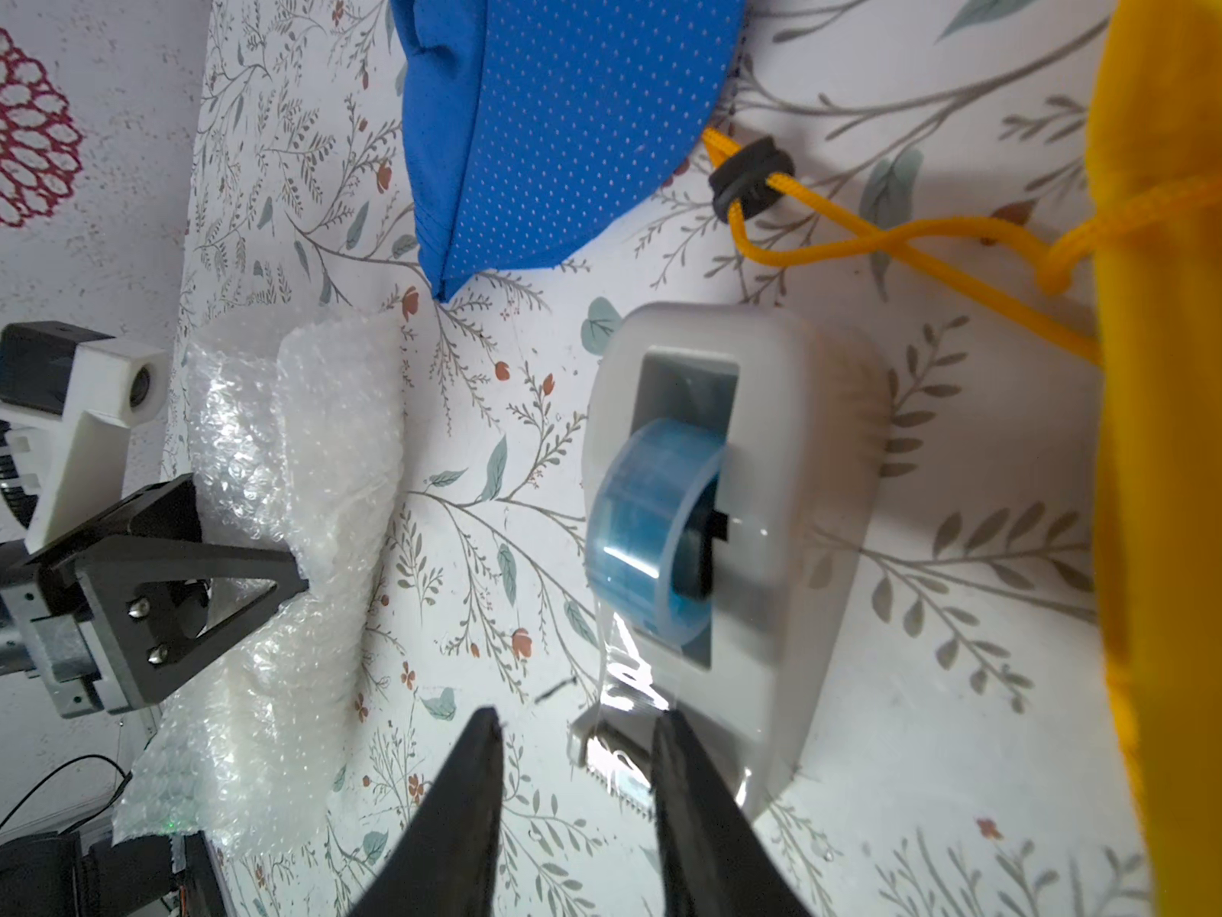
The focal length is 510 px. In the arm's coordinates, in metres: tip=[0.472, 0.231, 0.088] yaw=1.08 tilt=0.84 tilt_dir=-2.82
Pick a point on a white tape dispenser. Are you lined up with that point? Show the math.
White tape dispenser: at (738, 406)
Spot straight below the gripper: (682, 681)
Gap right in the image: about 0.024 m
Gap up in the image: about 0.059 m
Image right, in the arm's axes = (cos(yaw), sin(yaw)) = (cos(1.08), sin(1.08)) = (0.471, 0.882)
Image up, in the arm's axes = (-sin(yaw), cos(yaw)) = (-0.882, 0.471)
Move = gap right * image right + gap up * image up = 0.024 * (0.471, 0.882) + 0.059 * (-0.882, 0.471) = (-0.041, 0.049) m
Target = tip + move = (0.472, 0.231) + (-0.041, 0.049) = (0.431, 0.280) m
Distance to move = sqrt((-0.041)^2 + 0.049^2) = 0.064 m
Lined up (within 0.02 m)? 0.064 >= 0.02, so no
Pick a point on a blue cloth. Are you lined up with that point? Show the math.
Blue cloth: at (560, 100)
Spot straight below the gripper: (682, 681)
Gap right in the image: about -0.040 m
Gap up in the image: about 0.158 m
Image right, in the arm's axes = (cos(yaw), sin(yaw)) = (cos(1.08), sin(1.08)) = (0.471, 0.882)
Image up, in the arm's axes = (-sin(yaw), cos(yaw)) = (-0.882, 0.471)
Move = gap right * image right + gap up * image up = -0.040 * (0.471, 0.882) + 0.158 * (-0.882, 0.471) = (-0.158, 0.039) m
Target = tip + move = (0.472, 0.231) + (-0.158, 0.039) = (0.314, 0.270) m
Distance to move = sqrt((-0.158)^2 + 0.039^2) = 0.163 m
Lined up (within 0.02 m)? 0.163 >= 0.02, so no
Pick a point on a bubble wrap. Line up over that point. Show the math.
Bubble wrap: at (295, 380)
Spot straight below the gripper: (682, 681)
Gap right in the image: about -0.135 m
Gap up in the image: about 0.080 m
Image right, in the arm's axes = (cos(yaw), sin(yaw)) = (cos(1.08), sin(1.08)) = (0.471, 0.882)
Image up, in the arm's axes = (-sin(yaw), cos(yaw)) = (-0.882, 0.471)
Move = gap right * image right + gap up * image up = -0.135 * (0.471, 0.882) + 0.080 * (-0.882, 0.471) = (-0.134, -0.081) m
Target = tip + move = (0.472, 0.231) + (-0.134, -0.081) = (0.338, 0.150) m
Distance to move = sqrt((-0.134)^2 + (-0.081)^2) = 0.157 m
Lined up before the move (within 0.02 m)? 0.157 >= 0.02, so no
